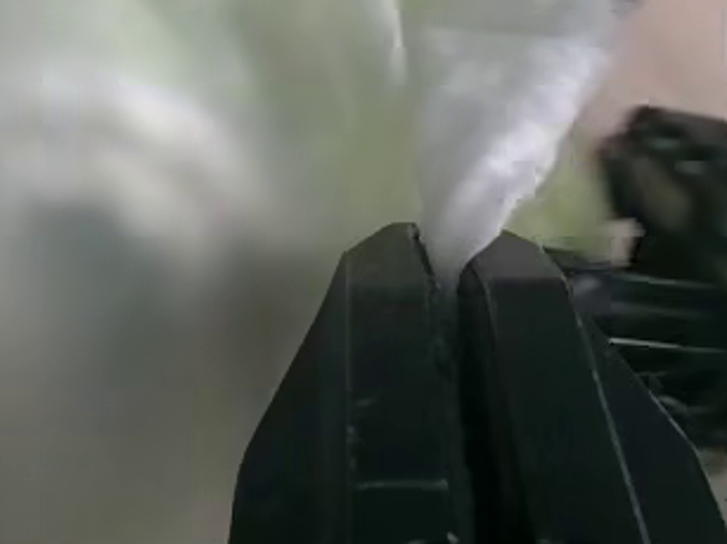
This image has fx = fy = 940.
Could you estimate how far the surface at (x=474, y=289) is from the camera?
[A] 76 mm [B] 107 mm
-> [A] 76 mm
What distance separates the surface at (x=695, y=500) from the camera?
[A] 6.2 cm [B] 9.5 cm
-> [A] 6.2 cm
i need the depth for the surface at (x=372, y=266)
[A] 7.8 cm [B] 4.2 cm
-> [A] 7.8 cm
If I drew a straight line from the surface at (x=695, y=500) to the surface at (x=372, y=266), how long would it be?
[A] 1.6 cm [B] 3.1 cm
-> [B] 3.1 cm
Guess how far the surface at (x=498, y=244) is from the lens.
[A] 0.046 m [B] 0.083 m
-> [B] 0.083 m
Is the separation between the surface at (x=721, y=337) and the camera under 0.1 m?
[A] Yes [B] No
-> [B] No
